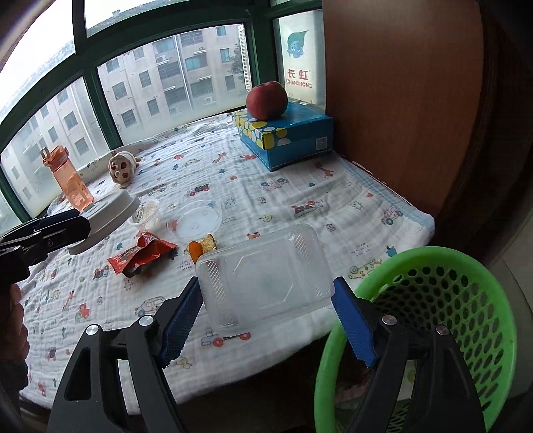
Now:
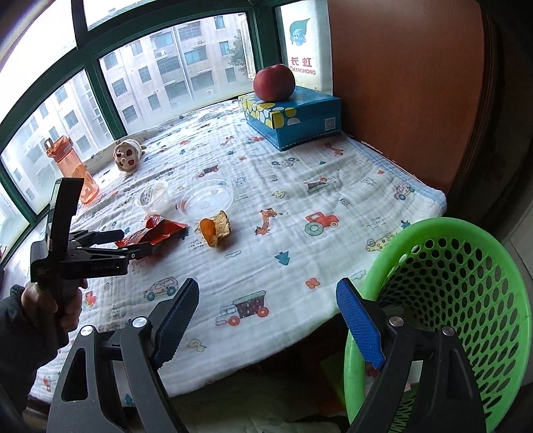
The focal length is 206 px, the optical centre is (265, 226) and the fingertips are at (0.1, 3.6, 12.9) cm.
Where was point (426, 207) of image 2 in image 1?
[414, 232]
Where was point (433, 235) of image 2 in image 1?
[418, 265]
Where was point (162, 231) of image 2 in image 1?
[152, 251]
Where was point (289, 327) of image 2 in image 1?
[269, 351]
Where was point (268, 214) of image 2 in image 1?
[254, 238]
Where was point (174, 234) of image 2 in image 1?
[164, 255]
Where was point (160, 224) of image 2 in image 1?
[151, 244]
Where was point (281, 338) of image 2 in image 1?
[261, 361]
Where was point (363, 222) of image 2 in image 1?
[348, 249]
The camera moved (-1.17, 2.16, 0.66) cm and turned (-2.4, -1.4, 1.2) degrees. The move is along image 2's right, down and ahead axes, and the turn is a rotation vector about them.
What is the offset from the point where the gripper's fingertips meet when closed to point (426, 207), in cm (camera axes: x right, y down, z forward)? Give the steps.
Same point in image 1: (414, 232)
Lens distortion: too large to triangulate
Depth ≈ 22.3 cm
Right of the camera ≈ 22.7 cm
Down from the camera ≈ -2.8 cm
Offset = (right, down, depth) − fingertips = (22.7, -2.8, 22.3) − (0.1, 3.6, 12.9) = (22.6, -6.4, 9.4) cm
Is that point where the fingertips would close? no
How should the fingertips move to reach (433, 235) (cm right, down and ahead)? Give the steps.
Same point in image 1: (418, 265)
Lens distortion: too large to triangulate
Depth ≈ 16.7 cm
Right of the camera ≈ 18.1 cm
Down from the camera ≈ 1.0 cm
Offset = (right, down, depth) − fingertips = (18.1, 1.0, 16.7) − (0.1, 3.6, 12.9) = (18.0, -2.6, 3.8) cm
Is that point where the fingertips would close? no
